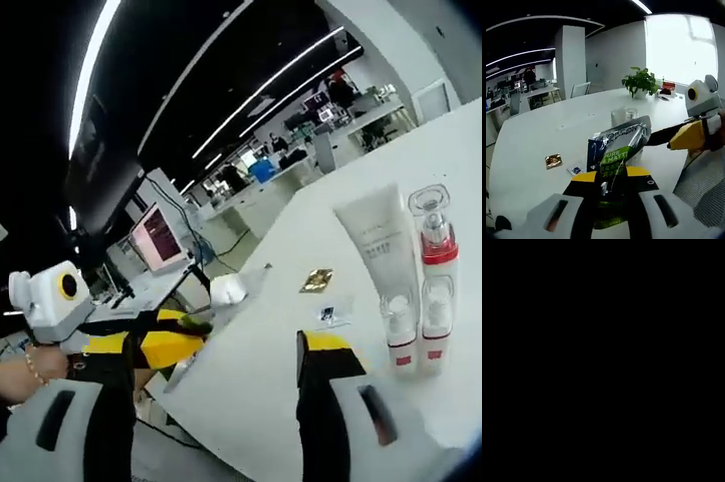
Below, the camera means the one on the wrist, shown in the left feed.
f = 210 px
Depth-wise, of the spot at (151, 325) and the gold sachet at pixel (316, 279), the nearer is the spot at (151, 325).
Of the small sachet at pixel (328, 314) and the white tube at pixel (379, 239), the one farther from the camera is the small sachet.
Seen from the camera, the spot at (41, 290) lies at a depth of 12 cm.
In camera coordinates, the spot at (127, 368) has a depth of 7 cm.
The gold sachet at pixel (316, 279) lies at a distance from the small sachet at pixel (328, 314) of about 11 cm.
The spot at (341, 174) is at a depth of 91 cm.
